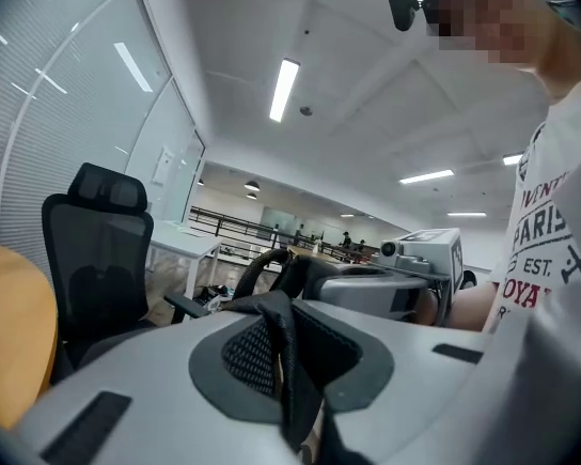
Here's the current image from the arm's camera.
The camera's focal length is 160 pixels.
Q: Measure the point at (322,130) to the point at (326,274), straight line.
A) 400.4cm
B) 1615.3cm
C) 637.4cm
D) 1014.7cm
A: A
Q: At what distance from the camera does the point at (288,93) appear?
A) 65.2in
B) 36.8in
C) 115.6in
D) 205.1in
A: A
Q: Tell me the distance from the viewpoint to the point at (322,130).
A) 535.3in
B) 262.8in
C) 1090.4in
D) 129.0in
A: D
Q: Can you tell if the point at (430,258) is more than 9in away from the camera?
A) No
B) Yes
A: A
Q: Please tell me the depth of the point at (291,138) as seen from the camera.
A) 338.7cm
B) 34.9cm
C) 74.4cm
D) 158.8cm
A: A
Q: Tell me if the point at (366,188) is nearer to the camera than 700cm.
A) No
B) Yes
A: B
